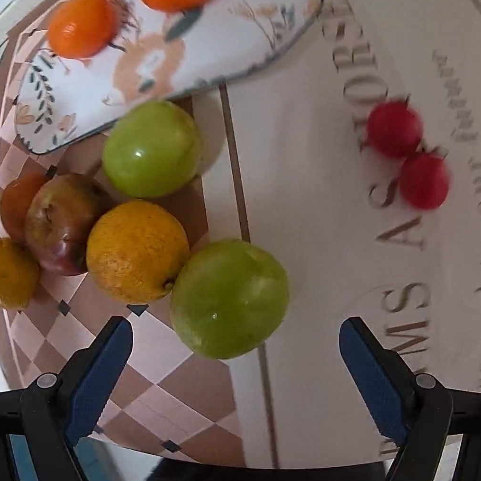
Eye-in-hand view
the green apple near <230, 295> grasp width (centimeters): 5
the green apple near <230, 295> depth (from camera) (centimeters): 12
